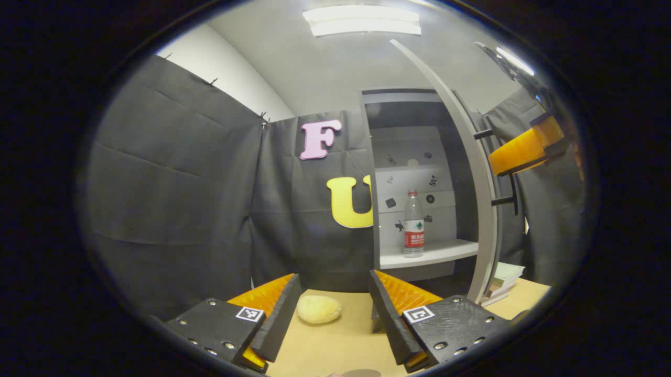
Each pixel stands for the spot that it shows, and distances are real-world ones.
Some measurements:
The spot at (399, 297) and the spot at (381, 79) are 107.6 inches apart.
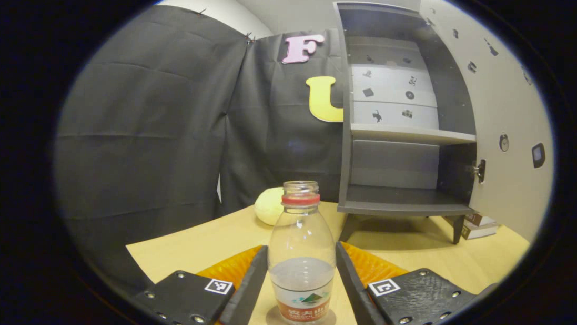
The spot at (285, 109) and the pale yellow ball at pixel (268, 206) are 25.5 inches apart.
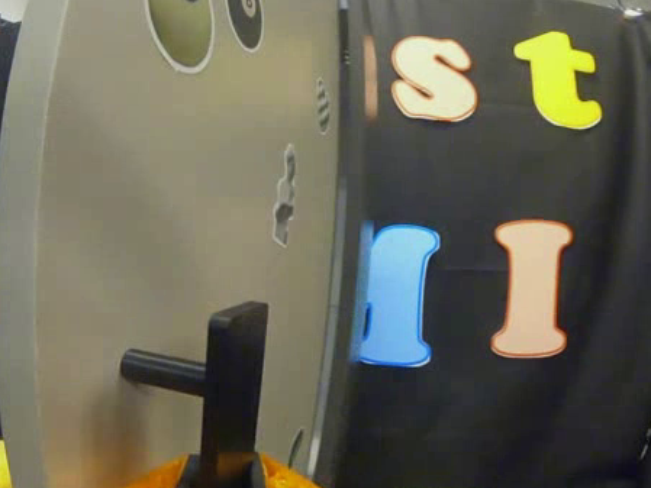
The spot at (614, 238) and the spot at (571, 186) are 6.0 inches apart.
